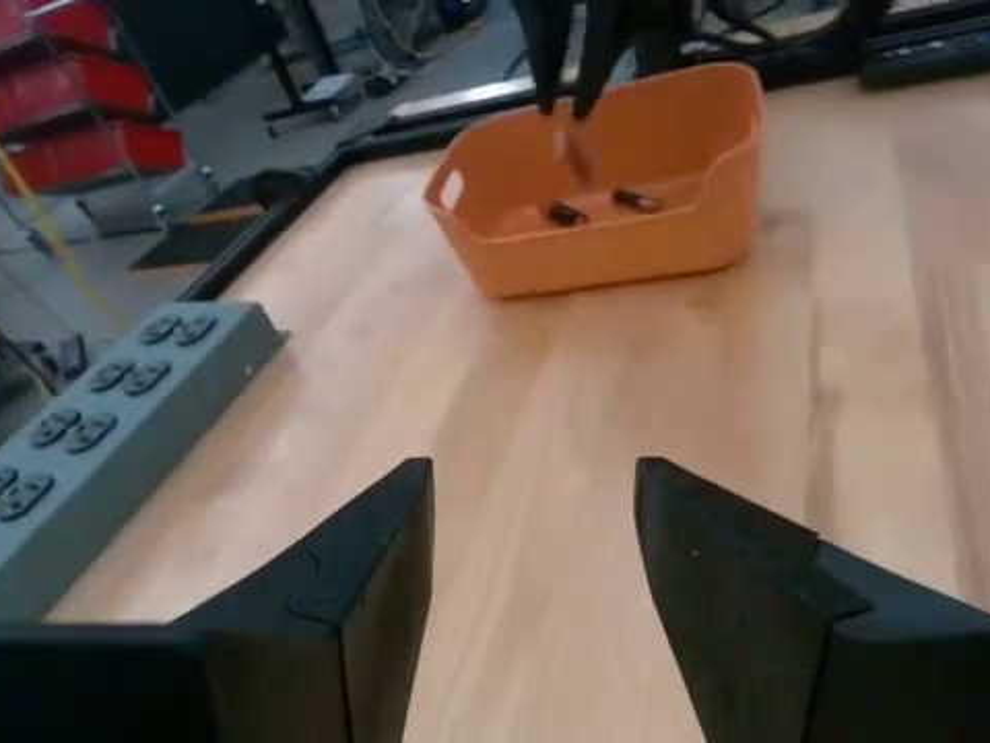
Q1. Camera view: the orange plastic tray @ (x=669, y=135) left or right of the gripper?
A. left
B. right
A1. B.

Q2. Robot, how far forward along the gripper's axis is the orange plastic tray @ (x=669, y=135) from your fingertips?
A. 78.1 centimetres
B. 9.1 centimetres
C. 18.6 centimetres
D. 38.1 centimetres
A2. D.

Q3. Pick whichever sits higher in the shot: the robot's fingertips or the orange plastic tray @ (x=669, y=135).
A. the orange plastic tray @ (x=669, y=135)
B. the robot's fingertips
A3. A.

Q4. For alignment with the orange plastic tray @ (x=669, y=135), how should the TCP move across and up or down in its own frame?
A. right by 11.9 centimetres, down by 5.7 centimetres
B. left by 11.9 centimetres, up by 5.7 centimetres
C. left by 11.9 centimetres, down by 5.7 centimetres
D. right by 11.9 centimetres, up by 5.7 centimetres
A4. D.

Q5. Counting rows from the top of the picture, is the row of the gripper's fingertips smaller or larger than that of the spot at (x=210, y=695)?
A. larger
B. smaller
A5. B.

